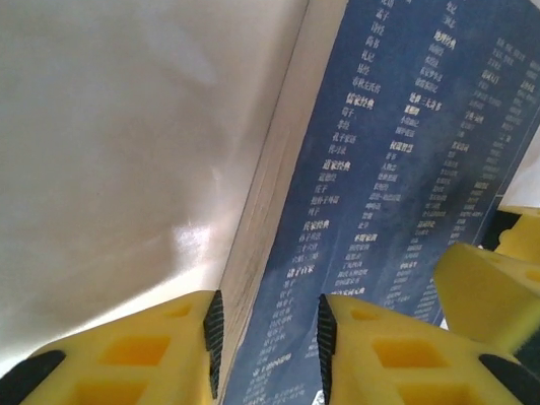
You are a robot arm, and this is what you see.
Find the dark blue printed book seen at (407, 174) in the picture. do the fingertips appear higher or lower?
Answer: lower
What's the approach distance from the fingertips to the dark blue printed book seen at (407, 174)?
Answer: roughly 1.6 inches
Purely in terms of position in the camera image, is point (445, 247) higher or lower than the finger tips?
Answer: higher
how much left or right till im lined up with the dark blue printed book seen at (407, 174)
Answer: 1.6 inches right
